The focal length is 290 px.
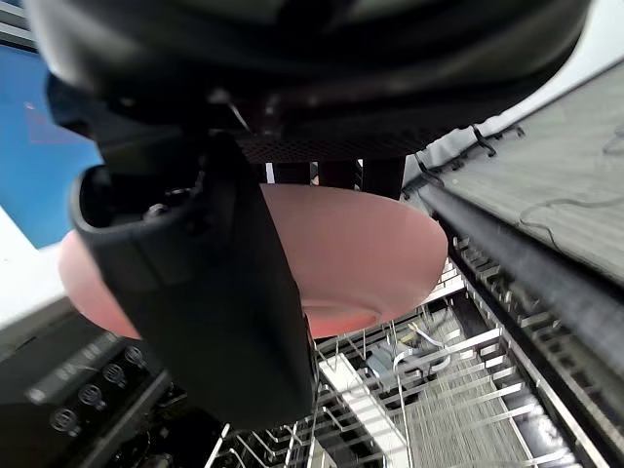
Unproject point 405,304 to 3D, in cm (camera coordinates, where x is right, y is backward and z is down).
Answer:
(2.9, -9.6, 2.1)

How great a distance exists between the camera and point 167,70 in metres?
0.042

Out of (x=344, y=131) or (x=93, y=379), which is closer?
(x=344, y=131)

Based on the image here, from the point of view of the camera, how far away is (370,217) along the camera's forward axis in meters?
0.078

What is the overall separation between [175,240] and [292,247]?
0.103ft

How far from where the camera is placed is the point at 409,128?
62mm

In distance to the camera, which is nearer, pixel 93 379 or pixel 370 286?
pixel 370 286

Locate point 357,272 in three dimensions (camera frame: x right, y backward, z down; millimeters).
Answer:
(11, -80, 9)

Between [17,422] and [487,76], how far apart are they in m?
0.318

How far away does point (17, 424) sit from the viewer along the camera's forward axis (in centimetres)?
19.6

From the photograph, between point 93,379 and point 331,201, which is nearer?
point 331,201

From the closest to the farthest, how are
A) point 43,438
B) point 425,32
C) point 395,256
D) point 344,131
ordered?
1. point 425,32
2. point 344,131
3. point 395,256
4. point 43,438

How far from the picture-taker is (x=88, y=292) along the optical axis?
0.294 feet

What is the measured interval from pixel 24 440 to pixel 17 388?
36 mm

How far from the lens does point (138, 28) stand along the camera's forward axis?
39 millimetres

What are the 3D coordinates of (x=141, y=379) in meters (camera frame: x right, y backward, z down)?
(-0.176, -0.297, 0.141)

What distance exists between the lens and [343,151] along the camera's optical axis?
7.8 cm

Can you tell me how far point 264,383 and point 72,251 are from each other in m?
0.070

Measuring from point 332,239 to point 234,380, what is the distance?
0.039m

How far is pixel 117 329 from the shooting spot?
0.323ft

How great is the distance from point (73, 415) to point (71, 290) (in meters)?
0.221

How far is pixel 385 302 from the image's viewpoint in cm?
9.1

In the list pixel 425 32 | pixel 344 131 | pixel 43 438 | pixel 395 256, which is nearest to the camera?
pixel 425 32
